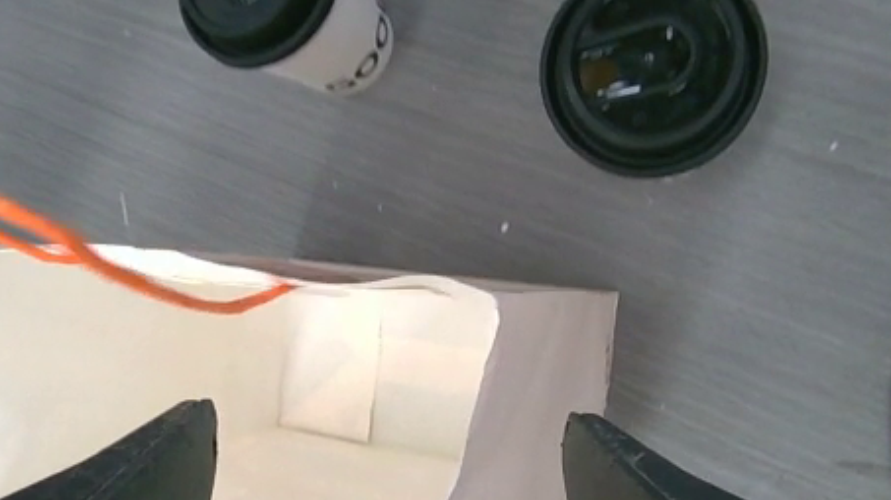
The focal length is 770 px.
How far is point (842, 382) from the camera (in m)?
0.389
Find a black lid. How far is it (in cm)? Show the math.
Pixel: (657, 48)
Edges: (543, 65), (766, 65)
Apparent span = 766 − 543 = 223 px
Actual span ≈ 8.7 cm
Distance = focal length × actual span ÷ apparent span = 770 × 8.7 ÷ 223 = 30.0 cm
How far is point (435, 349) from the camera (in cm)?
46.8
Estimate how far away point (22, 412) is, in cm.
28.4
